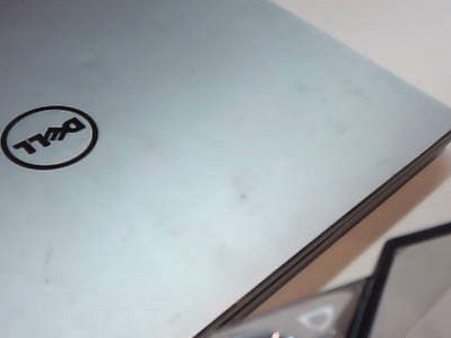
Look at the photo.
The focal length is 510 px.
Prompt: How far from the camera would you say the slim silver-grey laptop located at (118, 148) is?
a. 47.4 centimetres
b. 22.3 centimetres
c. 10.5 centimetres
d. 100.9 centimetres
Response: b.

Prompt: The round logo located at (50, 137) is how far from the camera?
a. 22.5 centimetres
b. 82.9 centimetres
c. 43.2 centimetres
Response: a.

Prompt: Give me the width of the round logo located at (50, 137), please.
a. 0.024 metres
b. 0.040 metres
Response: b.

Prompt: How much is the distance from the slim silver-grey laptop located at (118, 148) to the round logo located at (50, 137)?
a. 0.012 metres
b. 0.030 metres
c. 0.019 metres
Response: b.

